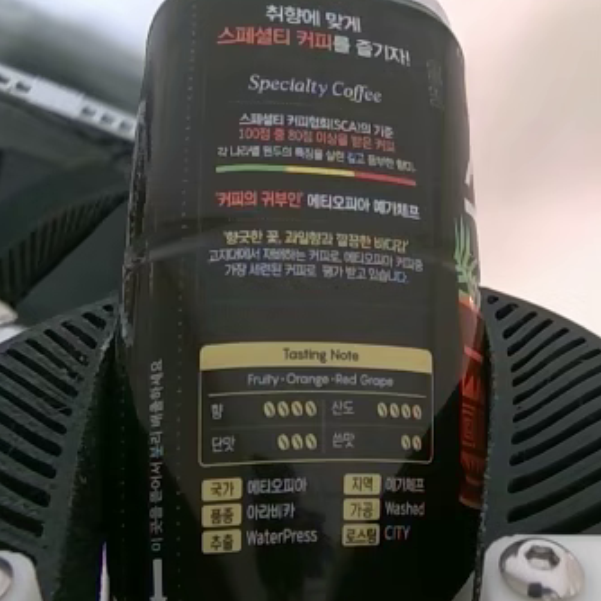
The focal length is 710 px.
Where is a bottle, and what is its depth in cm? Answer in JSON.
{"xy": [301, 457], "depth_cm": 8.9}
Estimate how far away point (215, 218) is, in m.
0.095
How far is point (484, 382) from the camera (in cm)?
10.3
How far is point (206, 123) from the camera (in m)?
0.098
